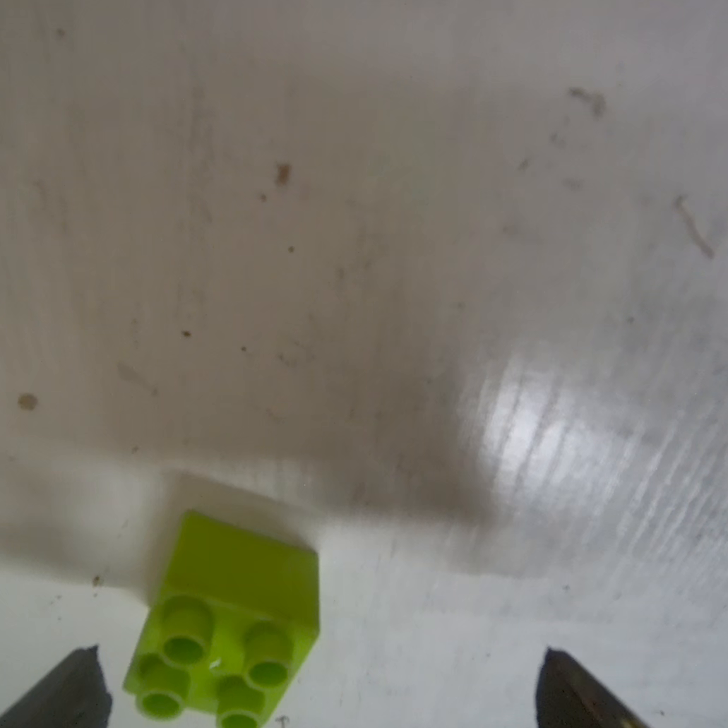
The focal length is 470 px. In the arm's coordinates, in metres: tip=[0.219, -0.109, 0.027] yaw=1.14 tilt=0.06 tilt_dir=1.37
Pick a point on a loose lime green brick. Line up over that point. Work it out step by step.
Loose lime green brick: at (231, 637)
Spot straight below the gripper: (315, 597)
Error right in the image ≈ -0.017 m
Error up in the image ≈ 0.011 m (measured in the arm's xy plane; from this camera angle, the point appears below the landing spot)
Image right, in the arm's axes = (cos(yaw), sin(yaw)) = (cos(1.14), sin(1.14)) = (0.418, 0.909)
Image up, in the arm's axes = (-sin(yaw), cos(yaw)) = (-0.909, 0.418)
Move = error right × image right + error up × image up = -0.017 × (0.418, 0.909) + 0.011 × (-0.909, 0.418) = (-0.017, -0.011) m
Goal = tip + move = (0.219, -0.109) + (-0.017, -0.011) = (0.202, -0.120) m
Distance to move = √((-0.017)² + (-0.011)²) = 0.02025 m
Lined up before the move (within 0.02 m)? 0.02025 ≥ 0.02, so no
